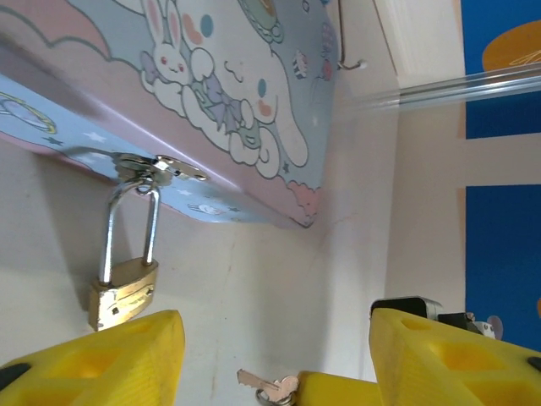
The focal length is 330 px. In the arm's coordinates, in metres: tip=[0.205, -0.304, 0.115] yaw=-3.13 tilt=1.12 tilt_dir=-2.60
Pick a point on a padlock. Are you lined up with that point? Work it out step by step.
Padlock: pixel (124, 292)
Spot straight below the gripper: (92, 290)
Offset right in the picture ~ 0.013 m
Offset up in the picture ~ -0.003 m
Picture right, in the arm's axes = (cos(yaw), sin(yaw)) = (cos(-3.13), sin(-3.13)) = (-1.000, -0.012)
Picture up, in the arm's axes = (-sin(yaw), cos(yaw)) = (0.012, -1.000)
Move = offset right * picture right + offset up * picture up = 0.013 * (-1.000, -0.012) + (-0.003) * (0.012, -1.000) = (-0.013, 0.003) m
Target = tip + move = (0.205, -0.304) + (-0.013, 0.003) = (0.192, -0.301) m
Distance to move = sqrt((-0.013)**2 + 0.003**2) = 0.013 m
Lined up (within 0.02 m)? 0.013 < 0.02, so yes
